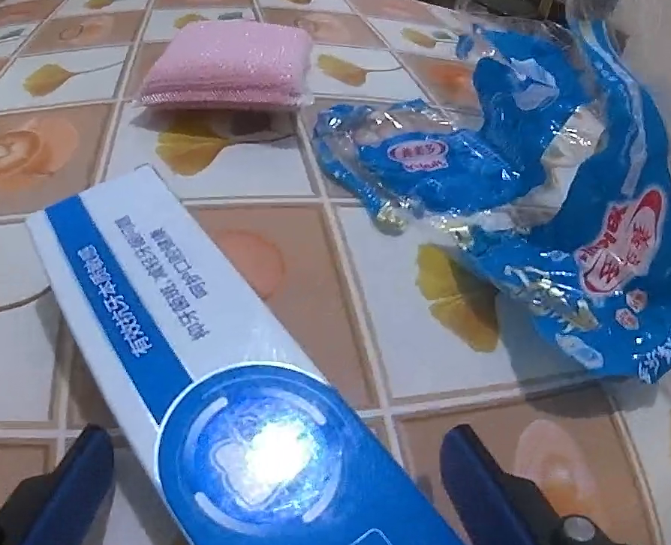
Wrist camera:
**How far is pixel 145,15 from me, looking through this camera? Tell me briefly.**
It's about 34.1cm away.

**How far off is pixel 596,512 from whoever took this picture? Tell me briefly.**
12.8cm or so.

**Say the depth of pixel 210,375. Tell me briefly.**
Maybe 9.7cm.

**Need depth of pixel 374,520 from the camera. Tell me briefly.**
Depth: 8.4cm.

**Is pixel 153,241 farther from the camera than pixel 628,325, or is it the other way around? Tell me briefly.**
Pixel 628,325, by depth.

